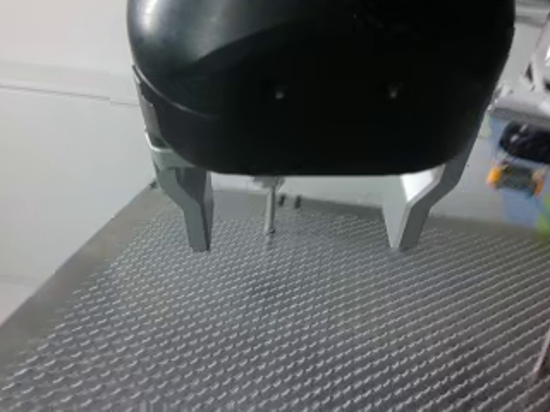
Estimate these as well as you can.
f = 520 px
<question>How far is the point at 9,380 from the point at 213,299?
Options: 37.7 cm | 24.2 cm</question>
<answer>24.2 cm</answer>
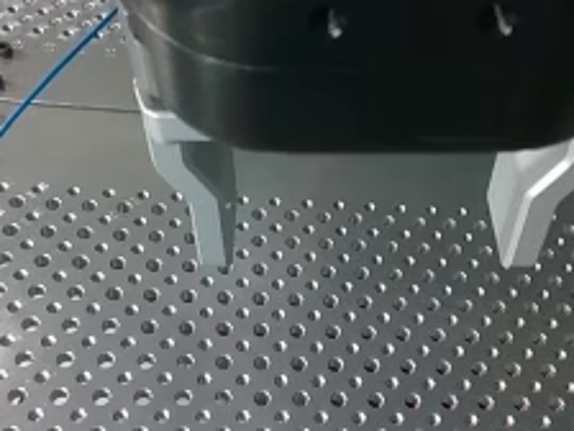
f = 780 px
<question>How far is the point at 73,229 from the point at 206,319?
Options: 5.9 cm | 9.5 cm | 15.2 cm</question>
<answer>9.5 cm</answer>
